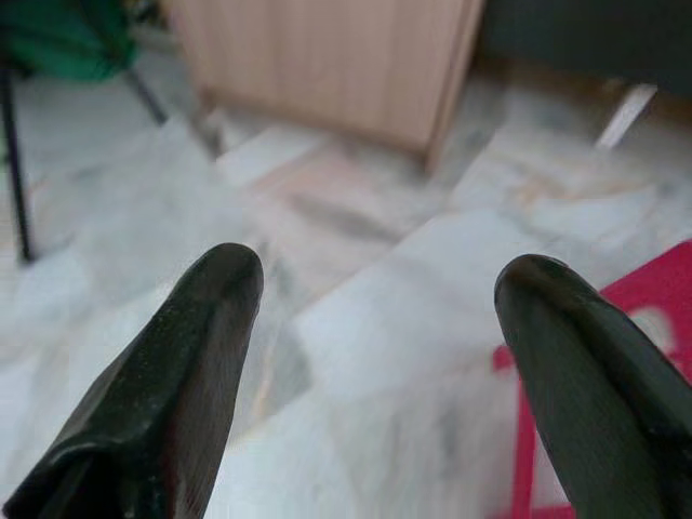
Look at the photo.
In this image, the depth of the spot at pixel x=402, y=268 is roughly 838mm.
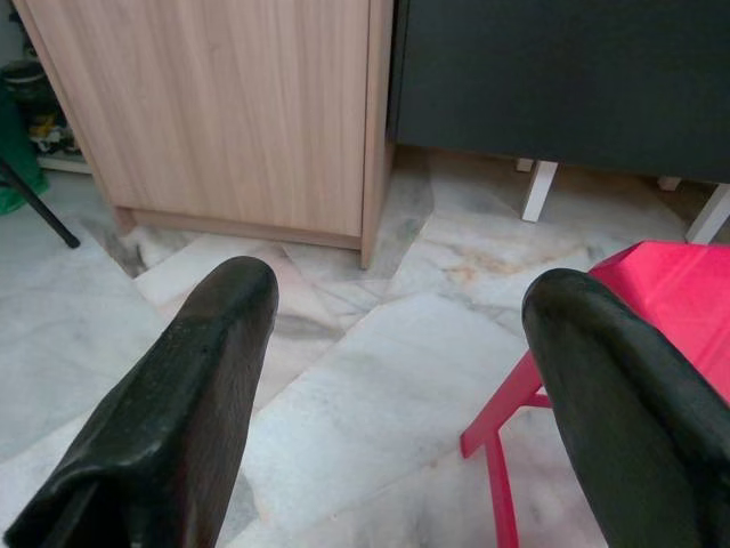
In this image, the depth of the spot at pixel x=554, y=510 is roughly 650mm.
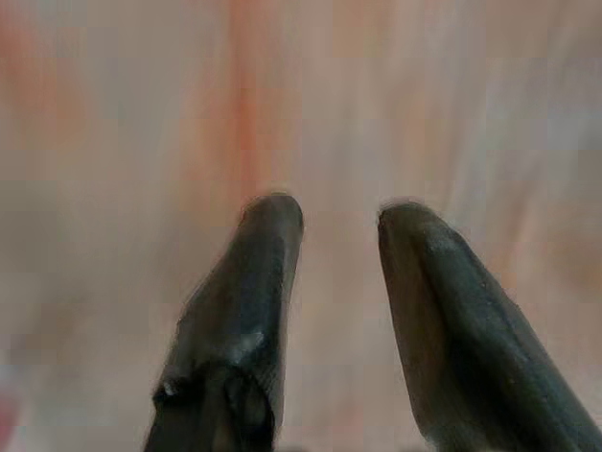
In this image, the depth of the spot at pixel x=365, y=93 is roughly 118mm.
